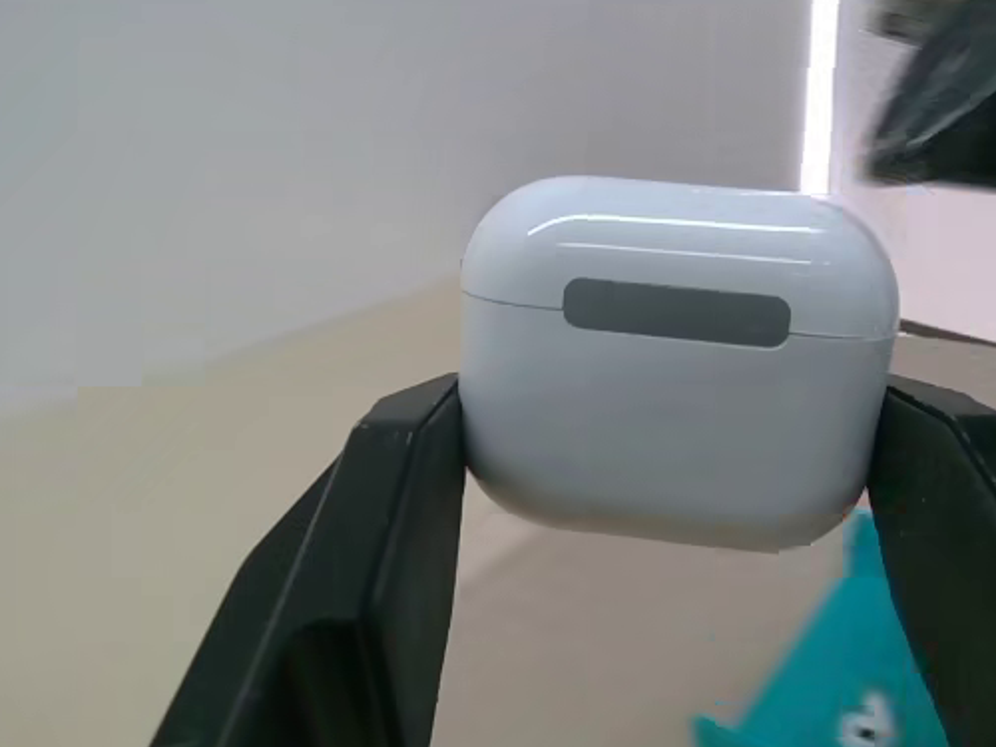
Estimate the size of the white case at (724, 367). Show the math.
Real size: about 4.6 cm
Endpoints: (462, 345), (885, 381)
Apparent size = sqrt((885 - 462)^2 + (381 - 345)^2) = 425 px
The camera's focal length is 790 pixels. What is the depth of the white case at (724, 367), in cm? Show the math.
Depth = focal length * real size / apparent size = 790 * 4.6 / 425 = 8.6 cm
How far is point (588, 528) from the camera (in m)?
0.10
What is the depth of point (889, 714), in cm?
27.9
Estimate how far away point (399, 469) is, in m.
0.07
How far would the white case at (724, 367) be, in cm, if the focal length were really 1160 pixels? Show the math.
Depth = focal length * real size / apparent size = 1160 * 4.6 / 425 = 12.6 cm
